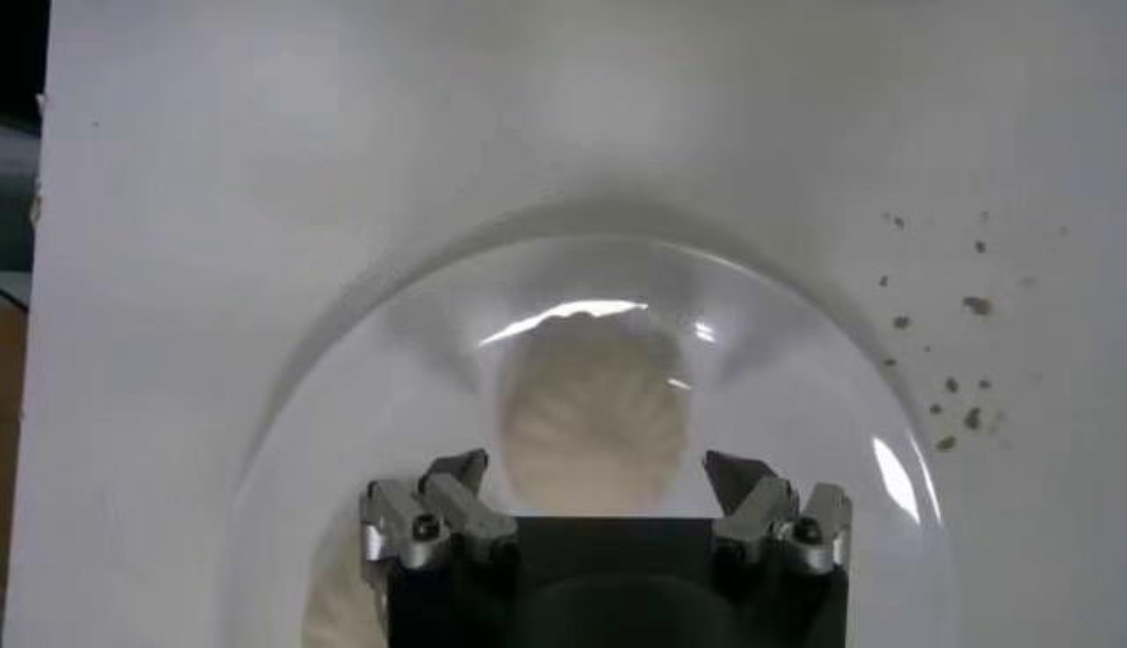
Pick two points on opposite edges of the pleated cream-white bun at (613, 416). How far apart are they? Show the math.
Physical span ≈ 8.3 cm
Endpoints: (503, 411), (688, 420)
Span in the image = sqrt((688 - 503)^2 + (420 - 411)^2) = 185 px
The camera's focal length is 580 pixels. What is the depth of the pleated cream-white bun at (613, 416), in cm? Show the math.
Distance from the camera = focal length * physical span / span in the image = 580 * 8.3 / 185 = 26.0 cm
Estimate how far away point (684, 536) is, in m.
0.160
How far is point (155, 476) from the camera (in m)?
0.248
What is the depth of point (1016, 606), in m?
0.272
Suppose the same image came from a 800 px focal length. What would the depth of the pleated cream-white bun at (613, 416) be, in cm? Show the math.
Distance from the camera = focal length * physical span / span in the image = 800 * 8.3 / 185 = 35.9 cm
